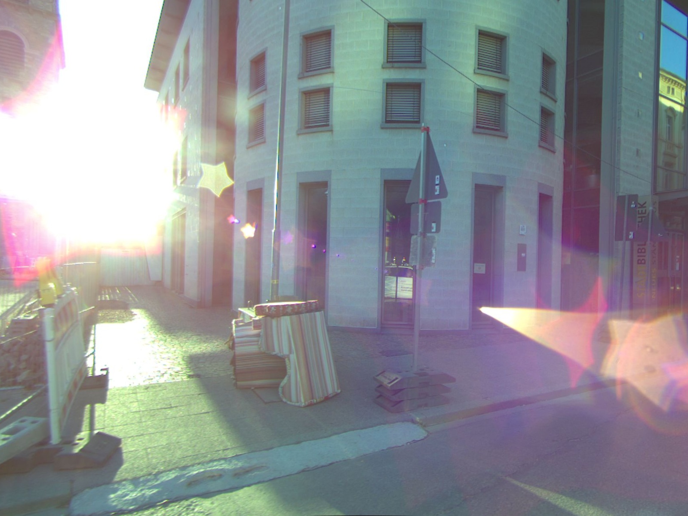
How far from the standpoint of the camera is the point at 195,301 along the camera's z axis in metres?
13.9

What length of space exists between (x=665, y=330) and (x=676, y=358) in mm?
3030

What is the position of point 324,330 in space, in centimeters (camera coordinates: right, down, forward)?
(-40, 144, 880)

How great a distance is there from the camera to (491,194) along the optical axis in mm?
9369

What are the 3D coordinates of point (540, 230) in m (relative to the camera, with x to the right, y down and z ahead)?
(4.89, -0.66, 10.33)

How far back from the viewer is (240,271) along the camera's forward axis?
35.9 ft

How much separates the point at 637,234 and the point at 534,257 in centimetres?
266

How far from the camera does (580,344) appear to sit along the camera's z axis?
7.68 metres

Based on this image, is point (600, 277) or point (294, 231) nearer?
point (294, 231)

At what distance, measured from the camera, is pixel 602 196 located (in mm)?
10910

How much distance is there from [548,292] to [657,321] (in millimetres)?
3504

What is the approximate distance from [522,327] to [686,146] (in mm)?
9172

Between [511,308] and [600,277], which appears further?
[600,277]

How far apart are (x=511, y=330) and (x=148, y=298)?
12622 millimetres

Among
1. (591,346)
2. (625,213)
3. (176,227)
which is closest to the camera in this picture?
(591,346)

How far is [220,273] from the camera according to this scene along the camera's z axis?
23.4m

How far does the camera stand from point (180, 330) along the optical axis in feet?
27.8

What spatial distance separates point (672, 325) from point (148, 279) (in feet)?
80.4

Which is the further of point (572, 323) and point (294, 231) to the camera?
point (572, 323)

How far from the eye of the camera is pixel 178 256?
58.5ft

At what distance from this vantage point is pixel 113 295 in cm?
1713

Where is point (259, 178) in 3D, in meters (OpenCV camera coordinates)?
(-2.01, -1.82, 10.24)

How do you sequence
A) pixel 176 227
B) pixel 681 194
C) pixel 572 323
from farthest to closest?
pixel 176 227 > pixel 681 194 > pixel 572 323
